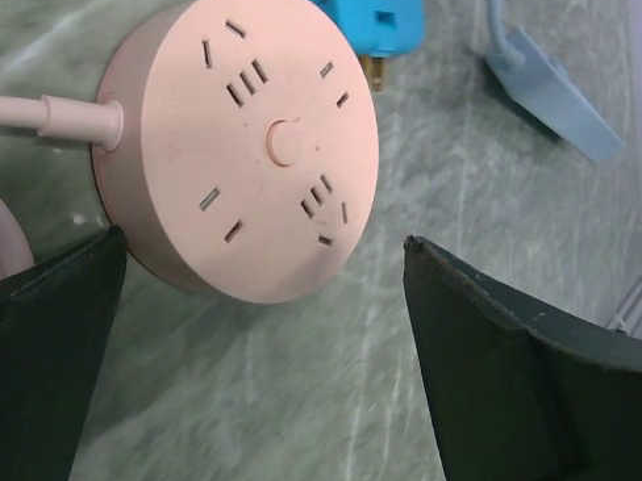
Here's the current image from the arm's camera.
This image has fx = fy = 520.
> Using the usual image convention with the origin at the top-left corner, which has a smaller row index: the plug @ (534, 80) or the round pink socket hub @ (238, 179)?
the plug
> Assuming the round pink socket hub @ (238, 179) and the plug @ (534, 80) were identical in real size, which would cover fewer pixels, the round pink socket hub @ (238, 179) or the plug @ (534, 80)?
the plug
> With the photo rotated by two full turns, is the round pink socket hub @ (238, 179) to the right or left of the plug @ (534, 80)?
left
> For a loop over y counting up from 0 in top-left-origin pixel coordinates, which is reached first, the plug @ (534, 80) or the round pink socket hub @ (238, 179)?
the plug
